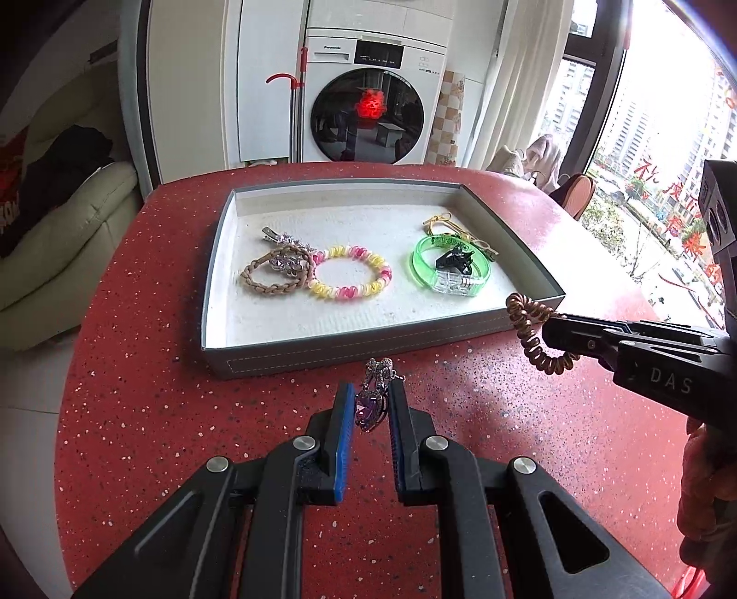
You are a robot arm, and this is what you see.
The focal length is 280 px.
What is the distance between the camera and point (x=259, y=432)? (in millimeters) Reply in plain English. The distance from the camera to point (x=259, y=432) is 150 mm.
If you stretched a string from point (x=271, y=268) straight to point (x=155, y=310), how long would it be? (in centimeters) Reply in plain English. Point (x=271, y=268) and point (x=155, y=310) sit about 11.3 cm from each other.
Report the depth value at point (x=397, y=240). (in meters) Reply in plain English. In camera coordinates, point (x=397, y=240) has a depth of 0.282 m.
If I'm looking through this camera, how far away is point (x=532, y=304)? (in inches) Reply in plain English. The camera sees point (x=532, y=304) at a depth of 6.4 in.
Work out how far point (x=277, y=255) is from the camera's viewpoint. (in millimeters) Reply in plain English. The range from the camera to point (x=277, y=255) is 229 mm.
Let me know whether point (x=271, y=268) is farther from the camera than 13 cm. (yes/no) yes
